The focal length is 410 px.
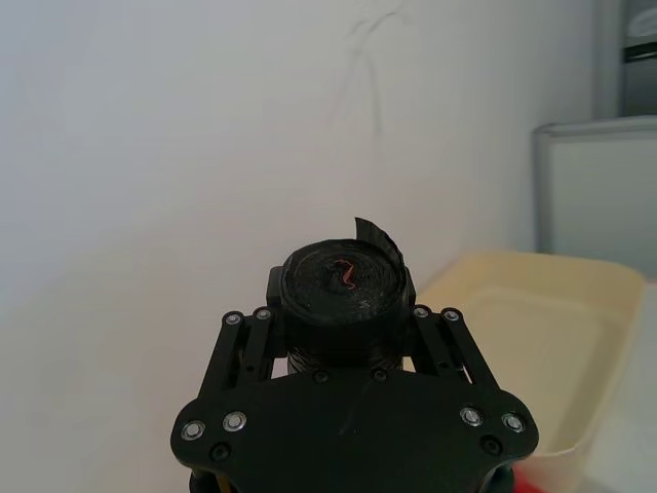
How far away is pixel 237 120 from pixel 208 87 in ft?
0.106

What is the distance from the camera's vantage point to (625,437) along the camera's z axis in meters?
0.377

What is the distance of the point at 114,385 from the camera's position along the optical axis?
29.1 centimetres

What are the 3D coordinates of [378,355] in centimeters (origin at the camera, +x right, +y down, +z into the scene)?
(1.8, 3.9, 14.4)

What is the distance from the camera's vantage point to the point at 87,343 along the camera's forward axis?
273mm

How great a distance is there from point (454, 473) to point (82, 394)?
0.276 metres

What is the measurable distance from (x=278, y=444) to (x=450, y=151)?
0.495 metres

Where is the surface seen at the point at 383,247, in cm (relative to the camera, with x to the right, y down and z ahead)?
(2.2, 0.0, 16.2)

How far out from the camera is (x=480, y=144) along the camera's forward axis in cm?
57.9

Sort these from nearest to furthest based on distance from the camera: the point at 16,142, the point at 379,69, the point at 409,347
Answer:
the point at 409,347, the point at 16,142, the point at 379,69

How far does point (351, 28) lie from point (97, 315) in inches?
12.79

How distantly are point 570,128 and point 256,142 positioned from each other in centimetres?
57.8

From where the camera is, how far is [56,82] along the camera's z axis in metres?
0.232

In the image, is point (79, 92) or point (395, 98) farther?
point (395, 98)

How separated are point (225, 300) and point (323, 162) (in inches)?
6.15

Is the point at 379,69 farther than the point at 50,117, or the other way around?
the point at 379,69

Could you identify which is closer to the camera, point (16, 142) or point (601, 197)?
point (16, 142)

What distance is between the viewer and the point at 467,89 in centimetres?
52.9

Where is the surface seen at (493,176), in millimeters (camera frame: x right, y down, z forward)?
(256, -111, 623)

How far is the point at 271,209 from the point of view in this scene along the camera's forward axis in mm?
354

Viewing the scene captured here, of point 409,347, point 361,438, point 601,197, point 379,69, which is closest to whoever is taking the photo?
point 361,438

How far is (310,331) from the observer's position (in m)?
0.141

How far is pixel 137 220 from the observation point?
0.278 m
